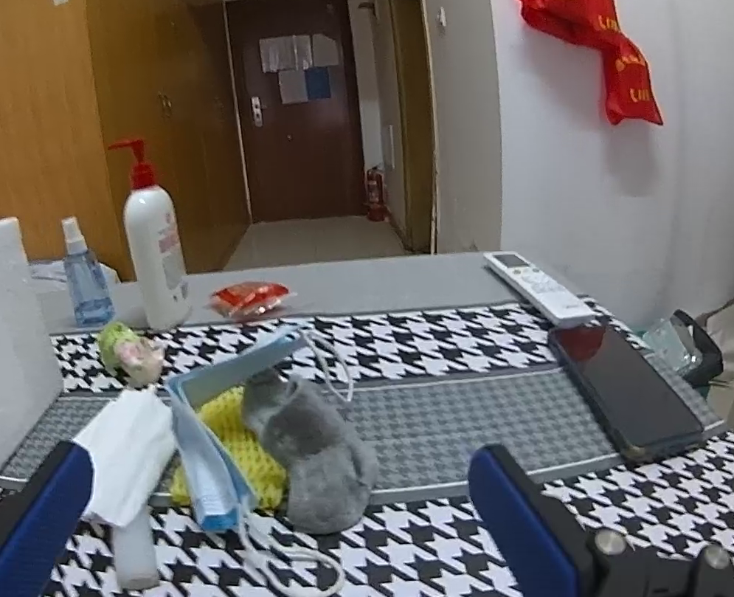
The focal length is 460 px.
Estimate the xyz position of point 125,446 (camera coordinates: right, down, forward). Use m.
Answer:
(-0.150, 0.094, 0.245)

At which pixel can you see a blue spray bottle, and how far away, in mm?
(83, 283), 435 mm

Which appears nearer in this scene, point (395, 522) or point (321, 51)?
point (395, 522)

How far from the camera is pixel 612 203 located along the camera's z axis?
137.3 centimetres

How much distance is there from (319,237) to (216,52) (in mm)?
1650

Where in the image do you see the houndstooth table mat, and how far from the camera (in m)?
[426,552], 0.202 m

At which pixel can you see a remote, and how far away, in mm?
(536, 285), 466 mm

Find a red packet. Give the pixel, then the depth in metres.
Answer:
(253, 297), 0.447 metres

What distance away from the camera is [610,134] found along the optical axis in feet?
4.204

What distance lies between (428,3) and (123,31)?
1.303 m

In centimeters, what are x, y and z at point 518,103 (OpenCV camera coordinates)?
(48.0, -58.2, 123.3)

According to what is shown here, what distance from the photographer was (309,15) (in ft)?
10.764

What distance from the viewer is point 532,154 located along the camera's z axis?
4.254 ft

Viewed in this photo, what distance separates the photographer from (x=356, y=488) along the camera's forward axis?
22.4 cm

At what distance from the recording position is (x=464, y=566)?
0.631 ft

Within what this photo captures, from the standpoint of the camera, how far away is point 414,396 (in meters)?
0.328

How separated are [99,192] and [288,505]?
1475 millimetres

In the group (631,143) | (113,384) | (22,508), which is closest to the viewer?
(22,508)

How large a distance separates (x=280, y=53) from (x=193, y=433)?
387.1 cm

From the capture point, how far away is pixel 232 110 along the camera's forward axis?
3419mm

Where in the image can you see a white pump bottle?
(153,257)

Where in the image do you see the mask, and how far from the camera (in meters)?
[213,456], 0.214 meters

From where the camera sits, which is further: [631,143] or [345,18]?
[345,18]
